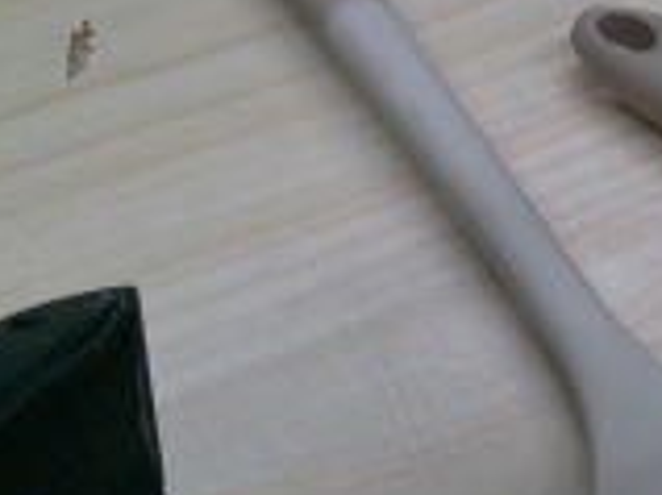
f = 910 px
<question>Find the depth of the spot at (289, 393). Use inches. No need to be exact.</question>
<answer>7 inches</answer>
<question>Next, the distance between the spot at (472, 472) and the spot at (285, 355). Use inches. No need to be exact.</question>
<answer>2 inches</answer>
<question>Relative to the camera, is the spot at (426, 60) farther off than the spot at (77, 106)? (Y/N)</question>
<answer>N</answer>
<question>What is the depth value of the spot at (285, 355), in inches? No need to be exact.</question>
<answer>7 inches</answer>
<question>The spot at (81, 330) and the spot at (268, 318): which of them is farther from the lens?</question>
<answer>the spot at (268, 318)</answer>
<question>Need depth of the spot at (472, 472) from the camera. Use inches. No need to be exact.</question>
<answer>7 inches</answer>
